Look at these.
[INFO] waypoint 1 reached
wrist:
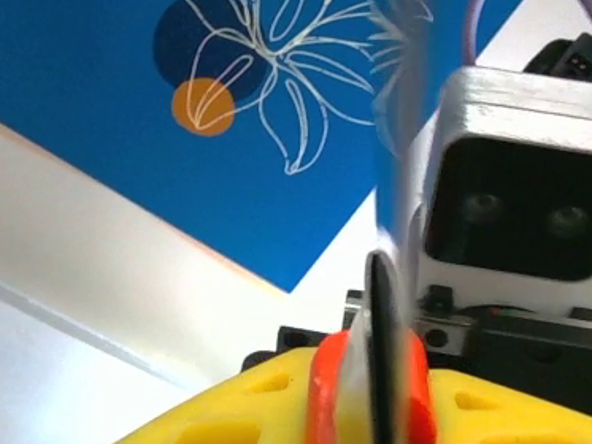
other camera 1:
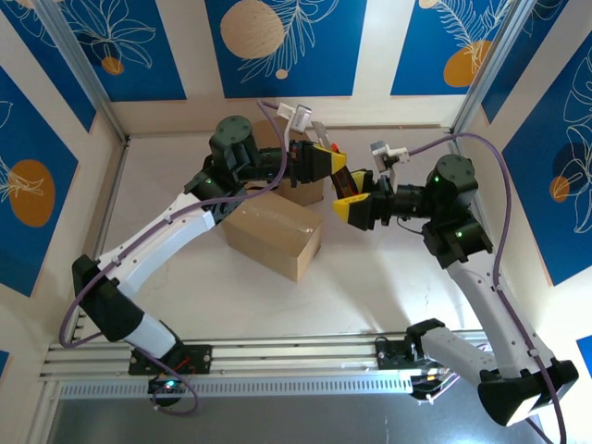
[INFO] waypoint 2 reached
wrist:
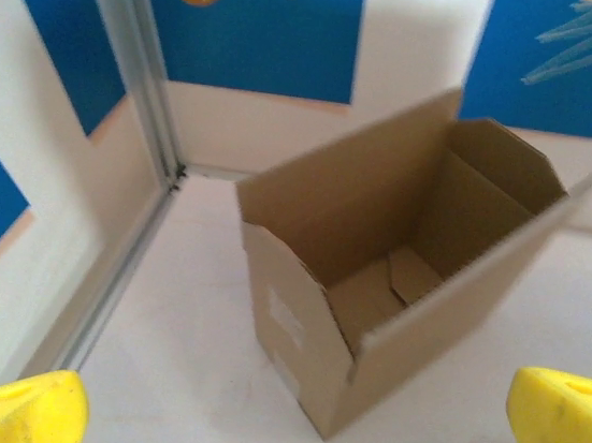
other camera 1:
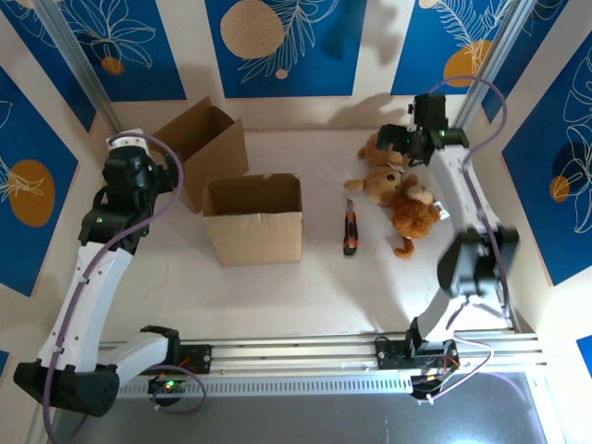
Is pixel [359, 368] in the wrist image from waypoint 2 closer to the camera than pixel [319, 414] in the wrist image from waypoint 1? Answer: nope
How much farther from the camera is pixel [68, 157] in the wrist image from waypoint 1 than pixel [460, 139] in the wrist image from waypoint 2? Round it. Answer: 27cm
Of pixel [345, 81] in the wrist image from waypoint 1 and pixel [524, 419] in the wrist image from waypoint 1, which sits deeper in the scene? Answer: pixel [345, 81] in the wrist image from waypoint 1
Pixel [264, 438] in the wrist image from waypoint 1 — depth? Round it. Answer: ~7cm
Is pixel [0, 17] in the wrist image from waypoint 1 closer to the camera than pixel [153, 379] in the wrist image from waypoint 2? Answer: nope
